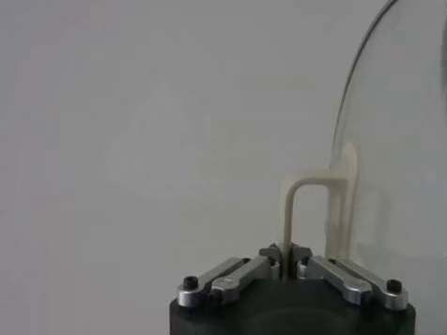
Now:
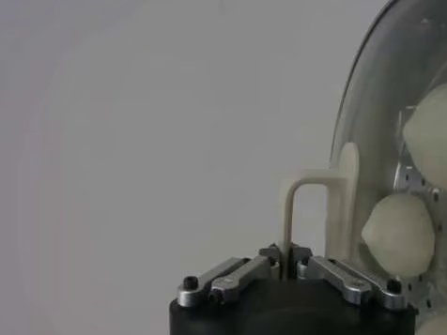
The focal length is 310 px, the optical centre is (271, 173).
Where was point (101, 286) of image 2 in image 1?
[175, 146]
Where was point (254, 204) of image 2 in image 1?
[336, 62]
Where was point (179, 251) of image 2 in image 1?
[254, 114]
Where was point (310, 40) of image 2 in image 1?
out of view
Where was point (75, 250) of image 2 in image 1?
[151, 106]
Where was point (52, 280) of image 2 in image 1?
[129, 136]
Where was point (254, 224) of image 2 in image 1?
[334, 87]
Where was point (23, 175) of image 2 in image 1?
[100, 19]
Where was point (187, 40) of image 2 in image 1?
out of view
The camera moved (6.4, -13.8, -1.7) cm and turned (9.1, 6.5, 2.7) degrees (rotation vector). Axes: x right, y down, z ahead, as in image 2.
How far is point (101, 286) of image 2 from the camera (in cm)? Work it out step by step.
Match in image 1: (175, 146)
Lens distortion: small
Without the rotation = (175, 146) rotated by (-9.1, -6.5, -2.7) degrees = (135, 201)
Shift in y = 201 - 286 = -85 px
Pixels from centre = 201 - 173 = 28 px
Depth = (focal length × move down - pixels from centre × move ahead) / shift = (310 × (-13.8) - 28 × (-1.7)) / (-85) = (-4278 - (-47.6)) / (-85) = -4230.4 / (-85) = 49.8 cm
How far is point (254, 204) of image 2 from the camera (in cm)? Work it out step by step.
Match in image 1: (336, 62)
Lens distortion: small
Without the rotation = (336, 62) rotated by (-9.1, -6.5, -2.7) degrees = (294, 114)
Shift in y = 114 - 204 = -90 px
Pixels from centre = 114 - 173 = -59 px
Depth = (focal length × move down - pixels from centre × move ahead) / shift = (310 × (-13.8) - (-59) × (-1.7)) / (-90) = (-4278 - 100.3) / (-90) = -4378.3 / (-90) = 48.6 cm
